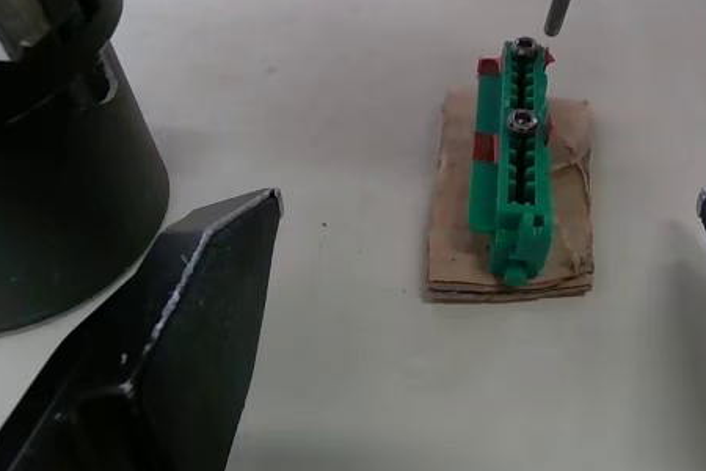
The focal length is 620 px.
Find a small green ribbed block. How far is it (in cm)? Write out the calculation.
Position in the image: (512, 187)
Edge pixels: (473, 162), (548, 162)
Apparent size = 548 - 473 = 75 px
Real size: about 1.3 cm
Distance from the camera = focal length * real size / apparent size = 620 * 1.3 / 75 = 10.7 cm
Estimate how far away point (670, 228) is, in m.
0.111
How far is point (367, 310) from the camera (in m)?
0.099
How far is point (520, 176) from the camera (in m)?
0.104
